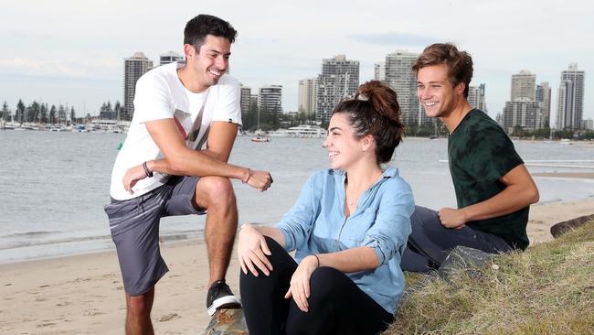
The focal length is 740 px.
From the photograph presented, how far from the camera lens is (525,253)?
4238 mm

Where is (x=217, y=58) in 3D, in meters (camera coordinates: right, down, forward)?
(-0.48, -0.66, 4.46)

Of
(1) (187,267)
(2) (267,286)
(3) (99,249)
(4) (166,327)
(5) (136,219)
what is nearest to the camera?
(2) (267,286)

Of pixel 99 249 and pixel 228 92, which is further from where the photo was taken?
pixel 99 249

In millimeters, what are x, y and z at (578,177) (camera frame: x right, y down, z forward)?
(11305, 386, 29578)

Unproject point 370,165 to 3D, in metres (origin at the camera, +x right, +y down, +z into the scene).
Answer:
(0.34, -0.01, 3.43)

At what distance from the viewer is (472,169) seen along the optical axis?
4.32m

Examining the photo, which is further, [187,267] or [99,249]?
[99,249]

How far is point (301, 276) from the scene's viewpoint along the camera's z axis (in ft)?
9.34

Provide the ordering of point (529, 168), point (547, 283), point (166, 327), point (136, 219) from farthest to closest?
1. point (529, 168)
2. point (166, 327)
3. point (136, 219)
4. point (547, 283)

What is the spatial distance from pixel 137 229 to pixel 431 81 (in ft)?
6.55

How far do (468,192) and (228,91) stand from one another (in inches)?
62.8

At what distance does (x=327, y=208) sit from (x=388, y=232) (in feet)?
1.24

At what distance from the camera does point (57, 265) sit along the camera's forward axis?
373 inches

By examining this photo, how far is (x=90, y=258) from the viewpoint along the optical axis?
396 inches

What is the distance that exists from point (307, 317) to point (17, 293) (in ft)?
19.9

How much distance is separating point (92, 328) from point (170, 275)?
2.62 meters

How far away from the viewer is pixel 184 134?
14.9 feet

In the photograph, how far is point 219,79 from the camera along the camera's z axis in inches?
182

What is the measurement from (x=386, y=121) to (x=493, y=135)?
1149mm

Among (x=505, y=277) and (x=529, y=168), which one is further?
(x=529, y=168)

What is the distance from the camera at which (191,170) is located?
4348 millimetres

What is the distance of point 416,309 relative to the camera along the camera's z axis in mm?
3652
